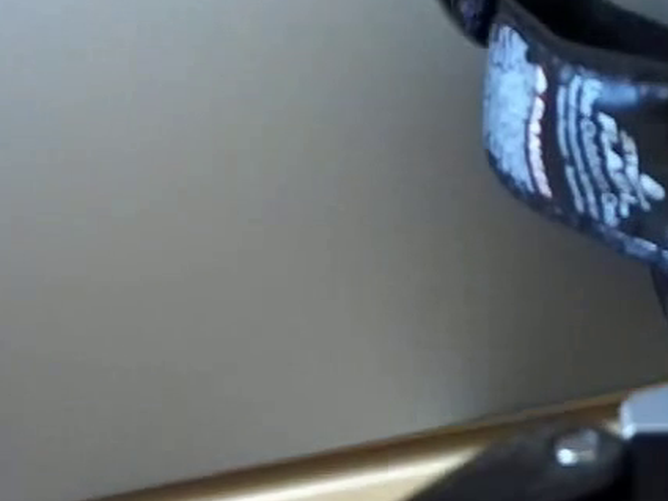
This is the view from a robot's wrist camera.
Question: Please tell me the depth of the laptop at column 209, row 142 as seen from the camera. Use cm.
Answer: 31.5cm

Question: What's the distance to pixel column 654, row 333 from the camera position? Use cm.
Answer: 32.4cm

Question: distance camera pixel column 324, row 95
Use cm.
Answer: 30.9cm

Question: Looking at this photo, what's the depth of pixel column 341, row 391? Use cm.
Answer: 33.6cm

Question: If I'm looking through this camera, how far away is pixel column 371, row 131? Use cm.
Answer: 31.1cm

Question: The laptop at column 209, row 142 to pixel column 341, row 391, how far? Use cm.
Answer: 8.0cm

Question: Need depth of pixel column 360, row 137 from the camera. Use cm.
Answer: 31.2cm

